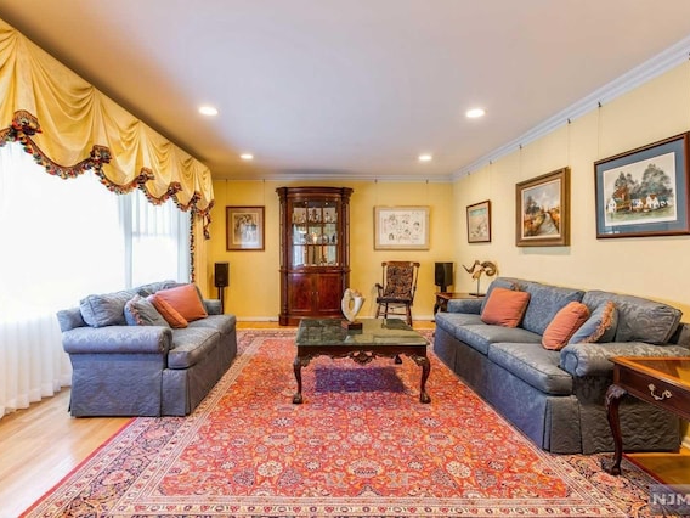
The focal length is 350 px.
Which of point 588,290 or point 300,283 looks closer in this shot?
point 588,290

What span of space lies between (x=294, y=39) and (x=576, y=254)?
9.82 feet

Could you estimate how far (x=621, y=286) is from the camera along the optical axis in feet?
9.30

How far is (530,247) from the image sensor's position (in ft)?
13.2

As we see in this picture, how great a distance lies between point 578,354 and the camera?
7.24 ft

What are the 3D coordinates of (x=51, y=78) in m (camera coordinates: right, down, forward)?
(-1.78, -1.09, 2.08)

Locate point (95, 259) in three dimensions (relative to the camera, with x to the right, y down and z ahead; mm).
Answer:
(-2371, 4, 3272)

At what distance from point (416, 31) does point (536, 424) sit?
2.53 m

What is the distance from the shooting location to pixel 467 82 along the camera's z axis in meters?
2.72

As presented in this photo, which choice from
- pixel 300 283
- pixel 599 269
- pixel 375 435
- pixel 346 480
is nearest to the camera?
pixel 346 480

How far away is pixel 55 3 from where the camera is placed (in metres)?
1.79

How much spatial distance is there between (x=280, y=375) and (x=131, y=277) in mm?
1961

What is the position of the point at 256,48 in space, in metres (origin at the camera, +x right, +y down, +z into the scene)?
(-0.55, -1.32, 2.19)

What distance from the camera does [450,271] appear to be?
580cm

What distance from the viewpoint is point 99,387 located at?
2.54m

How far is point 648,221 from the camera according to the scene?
8.45ft

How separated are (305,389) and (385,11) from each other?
9.26 feet

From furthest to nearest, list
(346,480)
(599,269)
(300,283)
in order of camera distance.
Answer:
(300,283) > (599,269) > (346,480)

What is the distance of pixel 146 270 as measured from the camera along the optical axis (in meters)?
4.03

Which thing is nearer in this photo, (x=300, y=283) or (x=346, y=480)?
(x=346, y=480)

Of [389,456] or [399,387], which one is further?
[399,387]

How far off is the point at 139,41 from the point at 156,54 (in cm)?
13

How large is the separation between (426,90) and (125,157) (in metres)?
2.51
